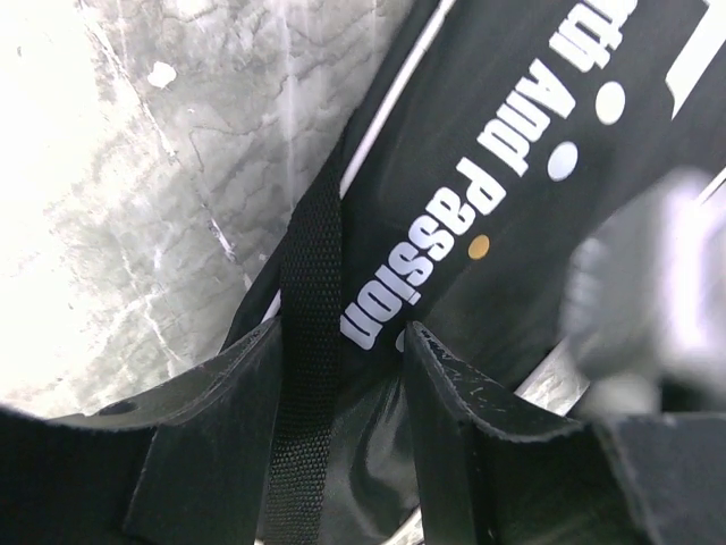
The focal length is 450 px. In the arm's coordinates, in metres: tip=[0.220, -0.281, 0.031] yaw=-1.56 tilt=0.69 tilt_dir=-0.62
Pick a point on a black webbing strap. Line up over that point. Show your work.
Black webbing strap: at (312, 250)
Going straight down, the gripper lands at: (343, 328)
Error right in the image ≈ -0.009 m
Error up in the image ≈ 0.026 m
Image right, in the arm's axes = (cos(yaw), sin(yaw)) = (cos(-1.56), sin(-1.56)) = (0.011, -1.000)
Image up, in the arm's axes = (-sin(yaw), cos(yaw)) = (1.000, 0.011)
Move = error right · image right + error up · image up = -0.009 · (0.011, -1.000) + 0.026 · (1.000, 0.011) = (0.026, 0.009) m
Target = tip + move = (0.220, -0.281) + (0.026, 0.009) = (0.246, -0.272) m
Distance to move = √(0.026² + 0.009²) = 0.028 m
Already lined up (within 0.02 m)? 0.028 ≥ 0.02, so no
